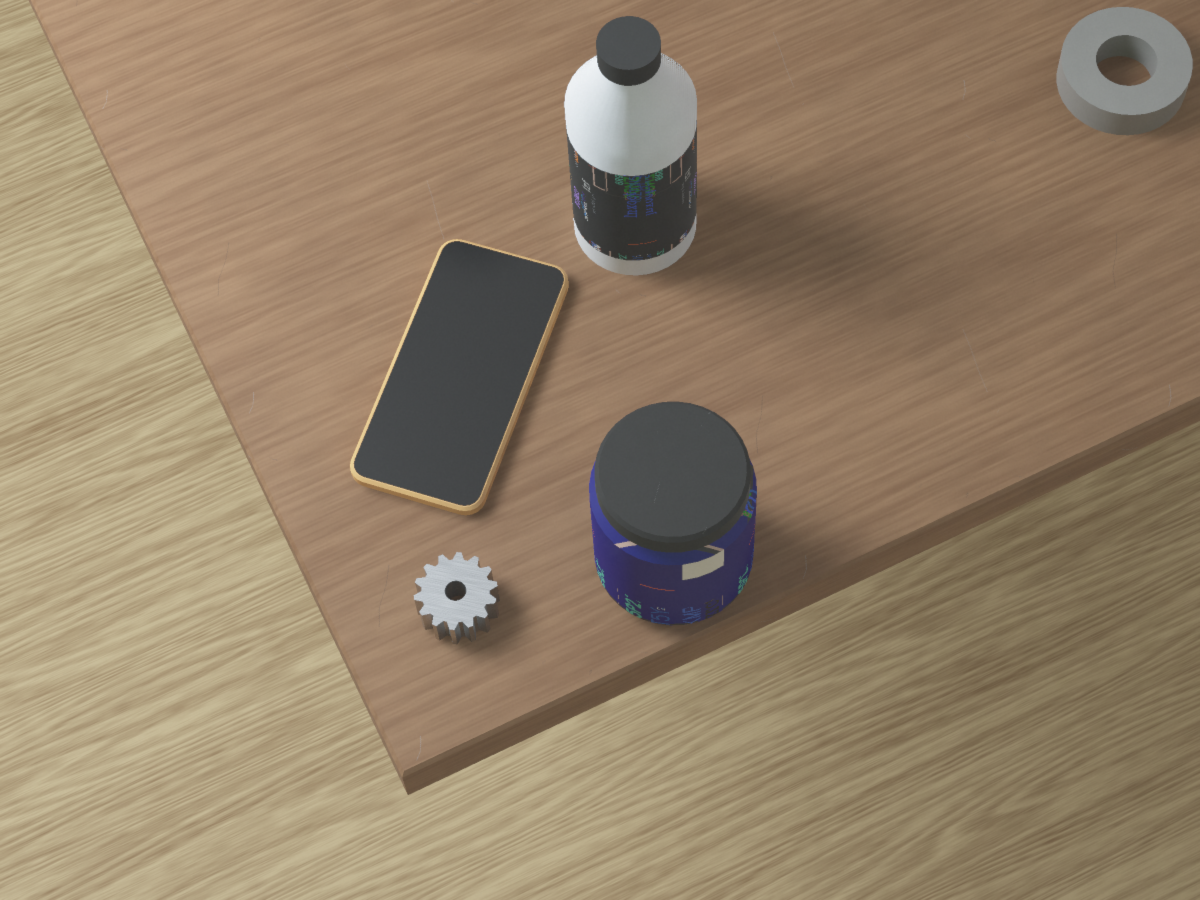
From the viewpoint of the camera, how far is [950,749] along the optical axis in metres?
1.923

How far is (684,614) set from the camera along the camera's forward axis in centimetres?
118.6

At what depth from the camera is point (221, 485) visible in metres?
2.042

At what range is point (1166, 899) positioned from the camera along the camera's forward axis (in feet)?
6.123

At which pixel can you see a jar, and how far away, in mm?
(673,513), 1123 mm

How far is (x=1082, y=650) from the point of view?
1955mm

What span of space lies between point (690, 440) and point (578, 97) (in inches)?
7.04

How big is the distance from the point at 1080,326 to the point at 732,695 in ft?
2.422

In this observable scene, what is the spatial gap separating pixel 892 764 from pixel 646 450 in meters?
0.843

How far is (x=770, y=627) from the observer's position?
6.470 feet

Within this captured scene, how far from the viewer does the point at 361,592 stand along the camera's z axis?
1217mm

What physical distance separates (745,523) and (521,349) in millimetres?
182

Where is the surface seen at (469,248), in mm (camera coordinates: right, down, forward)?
(-67, -103, 1290)

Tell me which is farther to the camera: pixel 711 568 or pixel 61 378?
pixel 61 378

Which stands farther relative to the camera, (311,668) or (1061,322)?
(311,668)

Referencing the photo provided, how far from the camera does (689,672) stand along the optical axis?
195.8cm

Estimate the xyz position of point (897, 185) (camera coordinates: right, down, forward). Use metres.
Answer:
(0.154, -0.137, 1.308)

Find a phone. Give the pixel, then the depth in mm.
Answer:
(460, 377), 1258 mm

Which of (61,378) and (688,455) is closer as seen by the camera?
(688,455)
